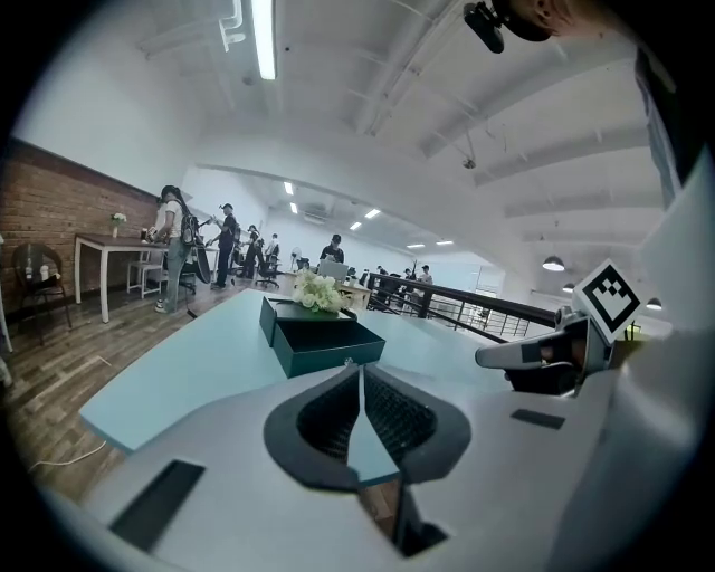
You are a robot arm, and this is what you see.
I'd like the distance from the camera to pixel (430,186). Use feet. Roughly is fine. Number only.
9
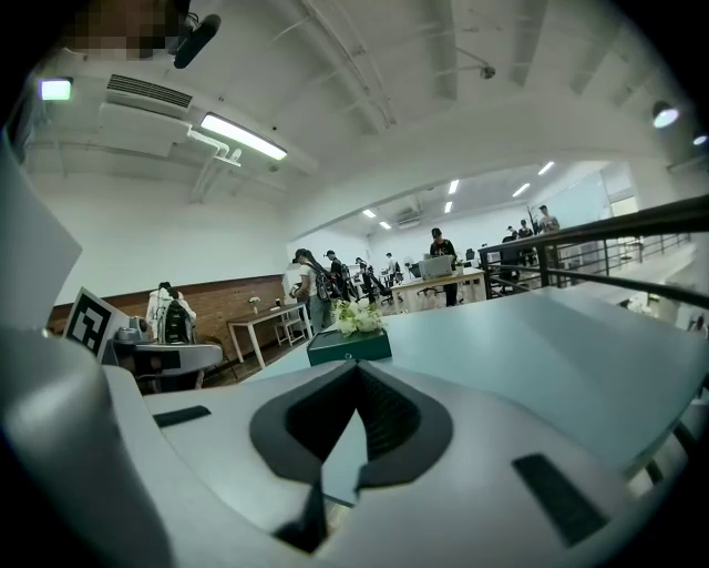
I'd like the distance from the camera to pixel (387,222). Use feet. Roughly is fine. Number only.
19
